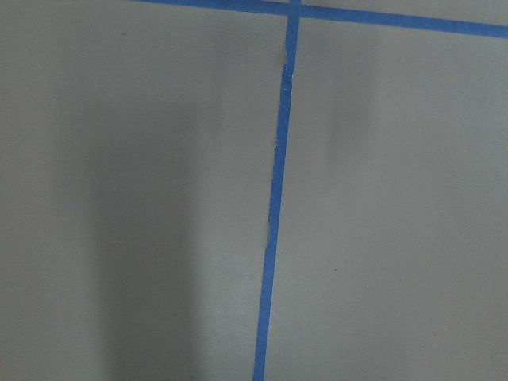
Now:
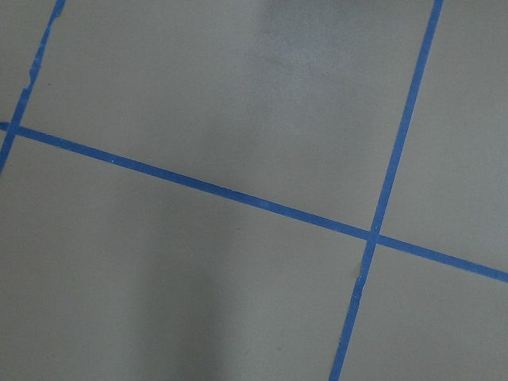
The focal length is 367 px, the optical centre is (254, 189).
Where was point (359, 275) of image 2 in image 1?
[286, 61]
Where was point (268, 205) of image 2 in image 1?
out of view
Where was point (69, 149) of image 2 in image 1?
out of view
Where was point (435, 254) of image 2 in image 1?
[374, 16]
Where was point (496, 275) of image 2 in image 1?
[453, 27]
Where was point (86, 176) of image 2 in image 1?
out of view
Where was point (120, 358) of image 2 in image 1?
[29, 213]
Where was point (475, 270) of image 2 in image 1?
[427, 26]
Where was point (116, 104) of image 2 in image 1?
out of view
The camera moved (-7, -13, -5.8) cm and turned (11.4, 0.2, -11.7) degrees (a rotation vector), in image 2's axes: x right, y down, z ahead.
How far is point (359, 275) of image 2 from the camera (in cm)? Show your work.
Match in image 1: (286, 61)
Lens distortion: small
Corrected for the turn = (286, 61) rotated by (-11.4, -0.2, 11.7) degrees = (300, 147)
Disparity in y = 147 − 275 = -128 px
Pixels from centre = 147 − 189 = -42 px
Depth = (focal length × move down − pixels from centre × move ahead) ÷ disparity = (367 × (-13) − (-42) × (-5.8)) ÷ (-128) = (-4771 − 243.6) ÷ (-128) = -5014.6 ÷ (-128) = 39.2 cm
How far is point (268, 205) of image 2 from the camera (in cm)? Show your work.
Match in image 1: out of view, so can't triangulate
Depth by eye ≈ 39.2 cm
